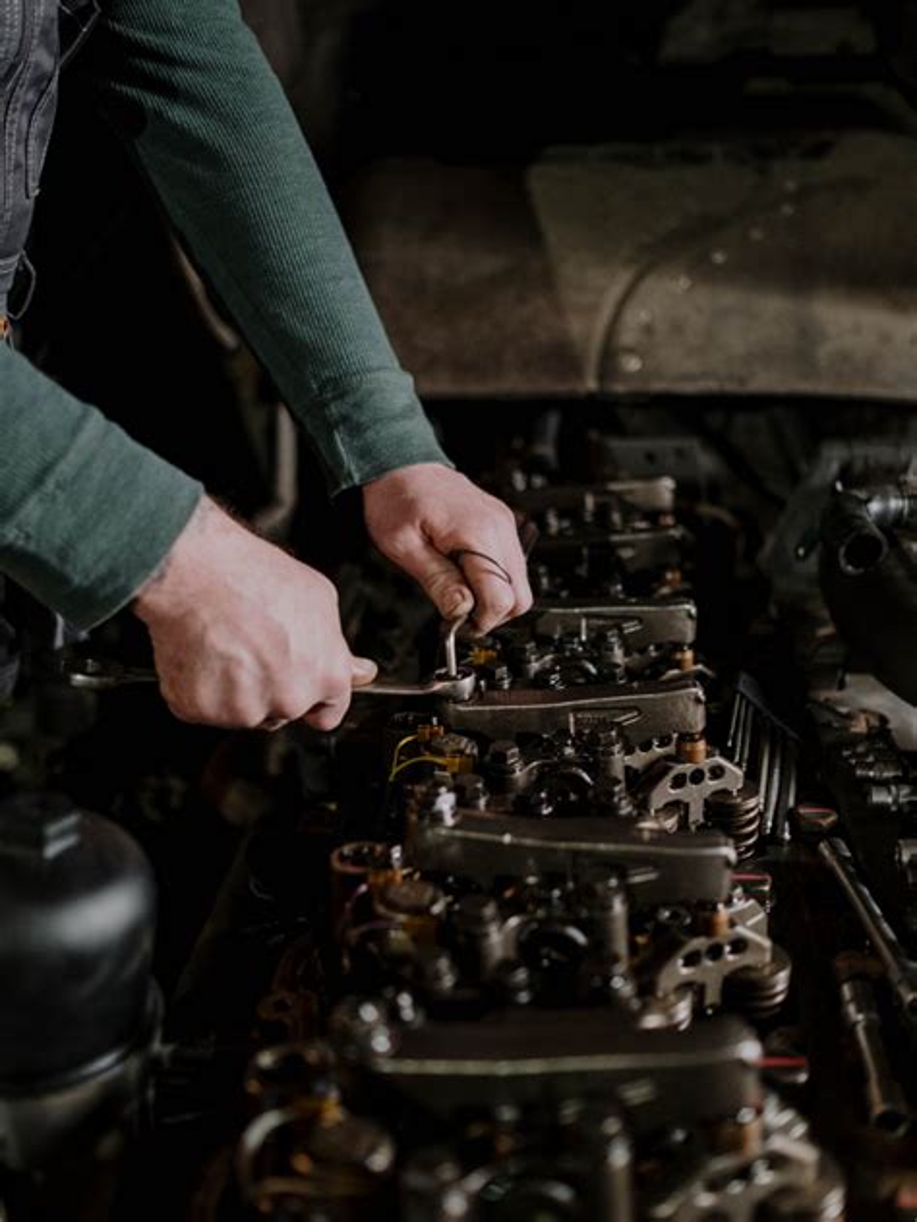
- Report the depth value at the open-end wrench at <434, 685>.
- The depth is 106.8 cm.
- Length of the straight line joining the greasy metal part at <556, 1060> and the spot at pixel <697, 973>?
- roughly 14.9 cm
- I'm checking: the metal tube at <873, 1058> further than 49 cm from the camera? Answer yes or no.
- yes
- What's the distance from my viewpoint to the spot at pixel <194, 600>?
- That's 94.8 cm.
- For this image, determine the depth of the valve spring at <738, 818>.
- Maybe 105.5 cm.
- Which is nearer in depth, the spot at pixel <39, 68> or the greasy metal part at <556, 1060>?
- Closer: the greasy metal part at <556, 1060>
- Give the depth of the spot at pixel <856, 1014> relative to the camera.
- Close to 93.5 cm.
